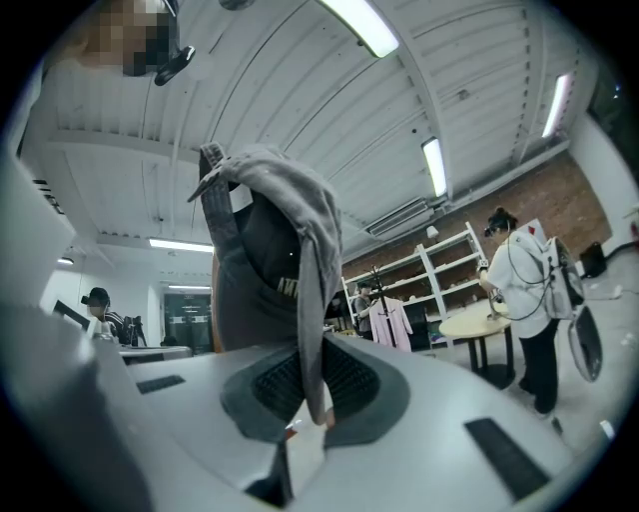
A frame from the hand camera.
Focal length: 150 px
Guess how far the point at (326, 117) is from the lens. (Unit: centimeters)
About 111.4 cm
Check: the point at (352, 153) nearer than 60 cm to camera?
No
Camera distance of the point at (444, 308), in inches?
About 79.5 in
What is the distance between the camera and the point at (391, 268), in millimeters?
About 3110 mm
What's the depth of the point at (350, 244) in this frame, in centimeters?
About 381.1 cm
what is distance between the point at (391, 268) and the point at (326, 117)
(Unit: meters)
About 2.940 m
